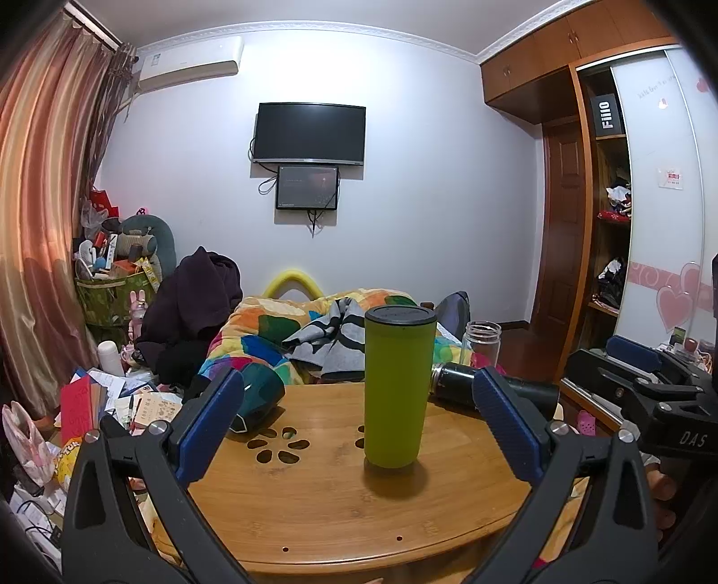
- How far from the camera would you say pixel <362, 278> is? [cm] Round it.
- Depth: 198 cm.
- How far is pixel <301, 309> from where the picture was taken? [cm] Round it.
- That's 110 cm.
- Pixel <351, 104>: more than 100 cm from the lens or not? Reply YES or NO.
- YES
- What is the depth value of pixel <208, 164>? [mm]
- Its depth is about 1544 mm.
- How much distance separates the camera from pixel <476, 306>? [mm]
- About 2253 mm.
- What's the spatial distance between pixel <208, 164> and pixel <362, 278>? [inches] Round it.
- Roughly 54 in in a straight line.
